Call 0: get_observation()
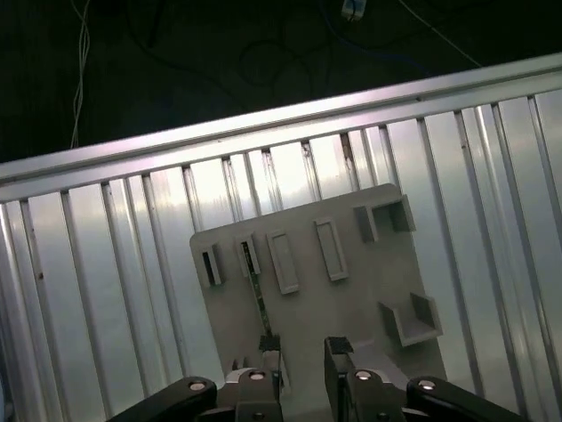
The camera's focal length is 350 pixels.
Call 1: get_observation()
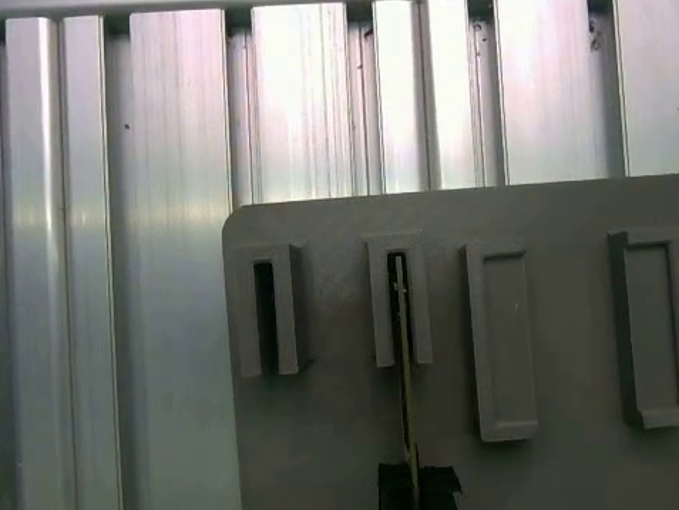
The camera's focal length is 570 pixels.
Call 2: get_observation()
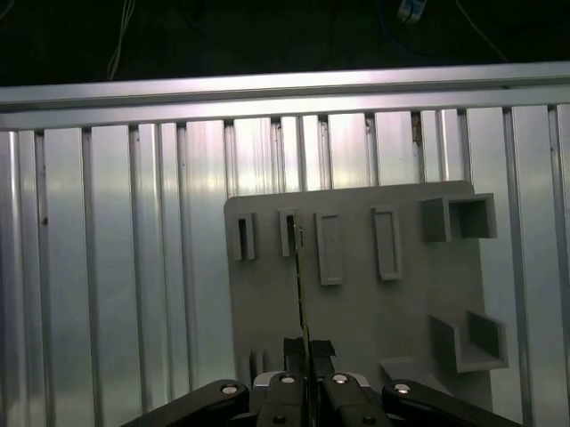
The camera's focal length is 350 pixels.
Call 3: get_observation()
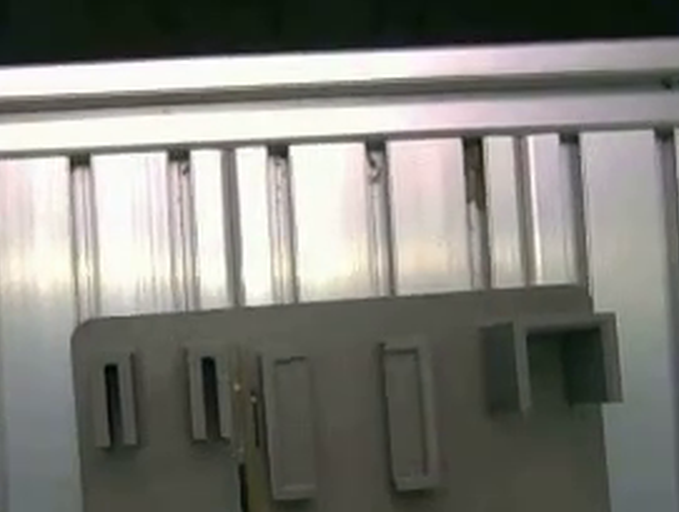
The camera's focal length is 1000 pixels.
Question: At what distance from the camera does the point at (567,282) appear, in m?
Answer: 0.421

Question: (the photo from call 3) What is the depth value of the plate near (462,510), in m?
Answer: 0.390

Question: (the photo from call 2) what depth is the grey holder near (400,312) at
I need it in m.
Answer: 0.284

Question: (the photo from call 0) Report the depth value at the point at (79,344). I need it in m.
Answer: 0.332

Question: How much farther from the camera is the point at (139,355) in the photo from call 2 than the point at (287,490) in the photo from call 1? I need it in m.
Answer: 0.118

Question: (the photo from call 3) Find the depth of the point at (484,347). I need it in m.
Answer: 0.395

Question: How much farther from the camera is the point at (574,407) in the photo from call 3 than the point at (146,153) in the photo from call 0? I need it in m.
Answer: 0.058

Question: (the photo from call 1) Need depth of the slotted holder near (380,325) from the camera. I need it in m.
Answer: 0.158

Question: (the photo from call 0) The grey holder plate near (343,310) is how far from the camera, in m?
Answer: 0.334

